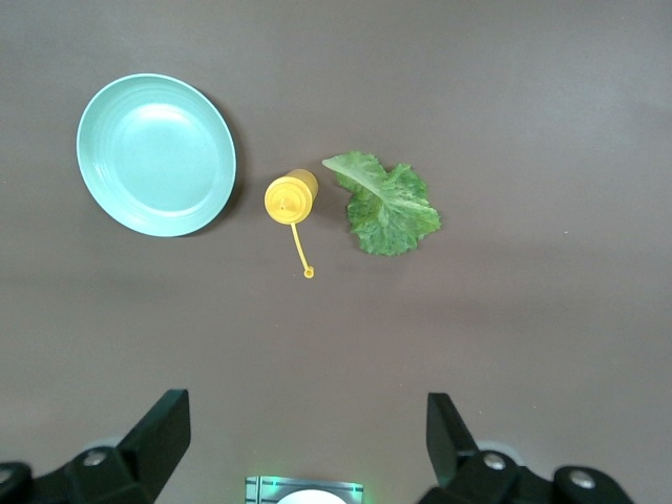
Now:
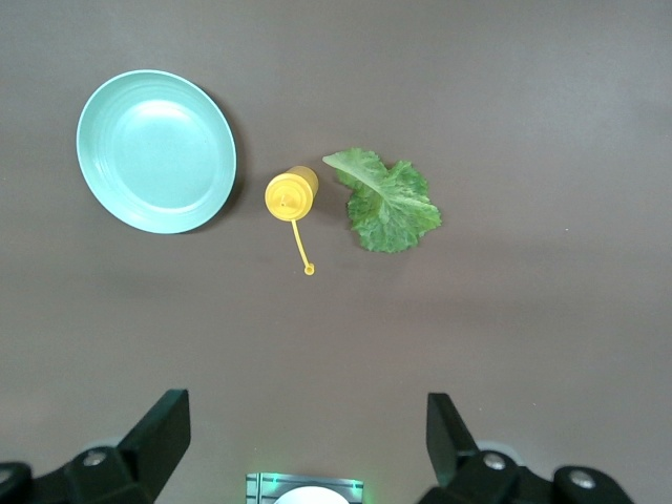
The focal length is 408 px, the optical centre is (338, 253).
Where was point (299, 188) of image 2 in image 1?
[299, 191]
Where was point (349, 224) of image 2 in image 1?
[348, 227]
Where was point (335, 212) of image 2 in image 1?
[334, 215]
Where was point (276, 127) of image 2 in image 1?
[276, 130]
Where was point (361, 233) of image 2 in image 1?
[361, 236]
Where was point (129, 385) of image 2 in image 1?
[129, 388]
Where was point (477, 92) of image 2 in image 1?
[476, 96]
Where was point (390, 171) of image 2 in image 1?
[389, 174]
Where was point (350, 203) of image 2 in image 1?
[349, 206]
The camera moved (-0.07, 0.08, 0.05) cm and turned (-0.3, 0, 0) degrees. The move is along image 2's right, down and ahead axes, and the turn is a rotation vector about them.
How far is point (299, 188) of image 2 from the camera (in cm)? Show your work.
In image 1: (299, 191)
Lens distortion: small
With the camera's turn undone = (299, 191) rotated by (0.3, 0, 0) degrees = (299, 189)
Parallax in y = 189 - 188 = 1 px, too small to triangulate
Depth by eye ≈ 39.1 cm
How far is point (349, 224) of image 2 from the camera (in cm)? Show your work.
In image 1: (348, 227)
Lens distortion: small
With the camera's turn undone = (348, 227) rotated by (0.3, 0, 0) degrees = (348, 225)
Parallax in x = 348 - 349 = -1 px, too small to triangulate
Depth by eye ≈ 55.4 cm
